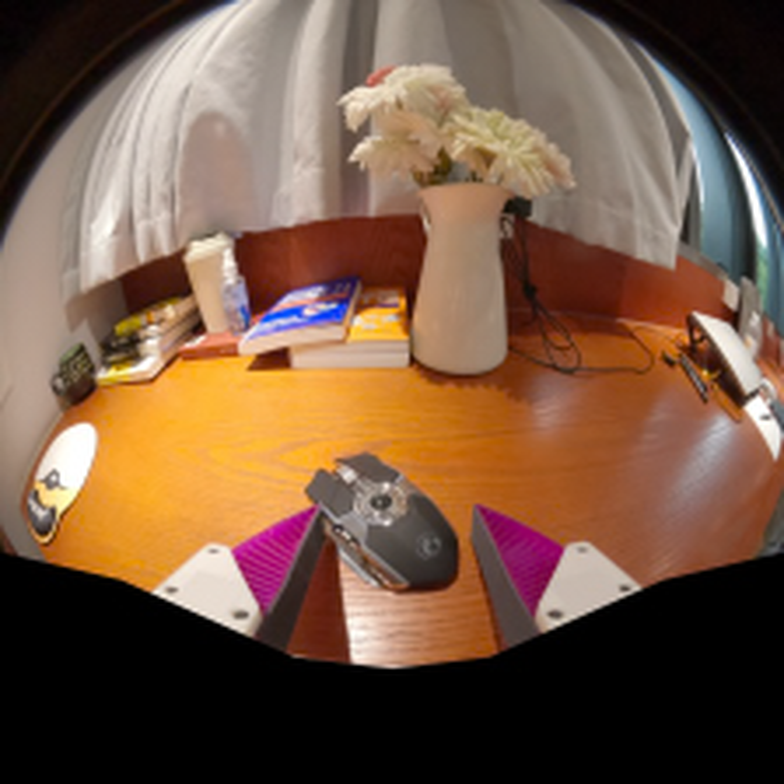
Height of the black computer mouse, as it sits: 37 mm
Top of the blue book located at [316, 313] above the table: 63 mm
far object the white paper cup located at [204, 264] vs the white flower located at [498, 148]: the white paper cup
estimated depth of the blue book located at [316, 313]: 390 mm
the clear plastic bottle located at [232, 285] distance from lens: 386 mm
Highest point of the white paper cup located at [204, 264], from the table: 174 mm
